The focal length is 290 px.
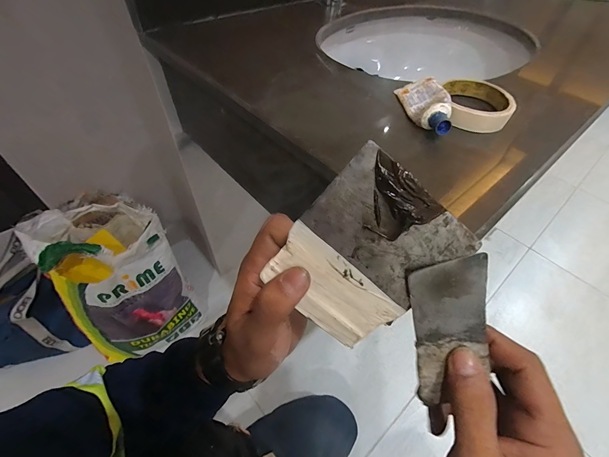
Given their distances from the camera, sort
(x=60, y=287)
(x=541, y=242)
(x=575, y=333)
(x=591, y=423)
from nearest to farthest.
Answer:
(x=60, y=287)
(x=591, y=423)
(x=575, y=333)
(x=541, y=242)

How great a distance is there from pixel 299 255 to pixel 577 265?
162.1 centimetres

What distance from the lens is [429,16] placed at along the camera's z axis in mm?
666

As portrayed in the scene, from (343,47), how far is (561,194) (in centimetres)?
152.6

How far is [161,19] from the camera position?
48.3 centimetres

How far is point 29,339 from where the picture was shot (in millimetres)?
773

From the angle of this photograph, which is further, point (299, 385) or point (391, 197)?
point (299, 385)

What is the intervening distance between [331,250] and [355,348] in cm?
87.3

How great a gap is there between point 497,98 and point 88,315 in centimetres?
89.2

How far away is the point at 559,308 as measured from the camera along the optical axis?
106.9 centimetres

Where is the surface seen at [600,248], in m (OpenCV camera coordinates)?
(1.337, 0.092, 1.319)

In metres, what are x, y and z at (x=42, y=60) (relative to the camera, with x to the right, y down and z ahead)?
(-0.488, -0.314, 0.545)

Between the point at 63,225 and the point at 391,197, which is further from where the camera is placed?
the point at 63,225

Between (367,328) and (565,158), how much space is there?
2106 mm

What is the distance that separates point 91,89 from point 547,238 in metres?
1.799

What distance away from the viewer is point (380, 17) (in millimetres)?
641

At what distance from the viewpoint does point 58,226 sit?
69.2 cm

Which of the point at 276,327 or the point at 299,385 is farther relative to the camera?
the point at 299,385

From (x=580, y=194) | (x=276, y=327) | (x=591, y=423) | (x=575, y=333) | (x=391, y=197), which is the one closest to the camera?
(x=391, y=197)

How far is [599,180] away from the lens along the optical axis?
60.39 inches

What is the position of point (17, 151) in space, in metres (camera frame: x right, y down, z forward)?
(-0.647, -0.172, 0.658)

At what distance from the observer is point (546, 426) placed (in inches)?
6.17

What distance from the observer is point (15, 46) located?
477mm
